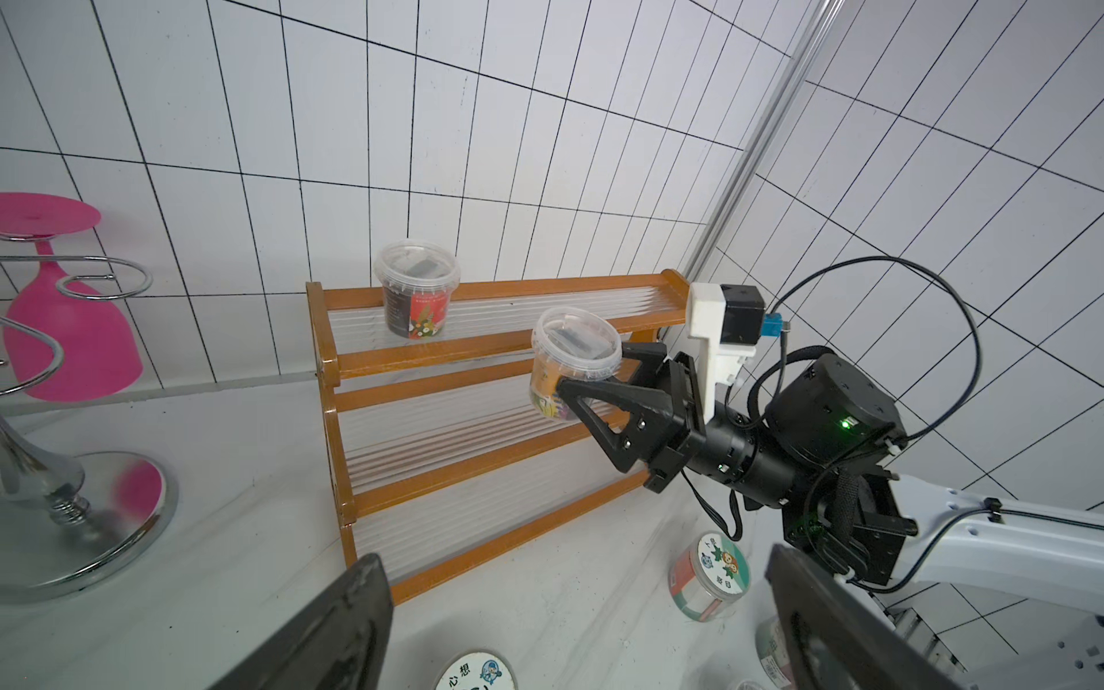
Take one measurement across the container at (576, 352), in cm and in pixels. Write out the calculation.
Real size ≈ 6.2 cm
Edges: (534, 362), (620, 365)
Size in pixels = √((620 − 534)² + (365 − 362)²) = 86 px
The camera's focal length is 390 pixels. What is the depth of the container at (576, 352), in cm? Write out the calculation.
Distance from the camera = focal length × real size ÷ size in pixels = 390 × 6.2 ÷ 86 = 28.1 cm
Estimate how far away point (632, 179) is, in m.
0.74
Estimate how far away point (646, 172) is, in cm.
74.6
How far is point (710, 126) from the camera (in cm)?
75.1
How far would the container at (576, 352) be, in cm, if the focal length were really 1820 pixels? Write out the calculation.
Distance from the camera = focal length × real size ÷ size in pixels = 1820 × 6.2 ÷ 86 = 131.2 cm
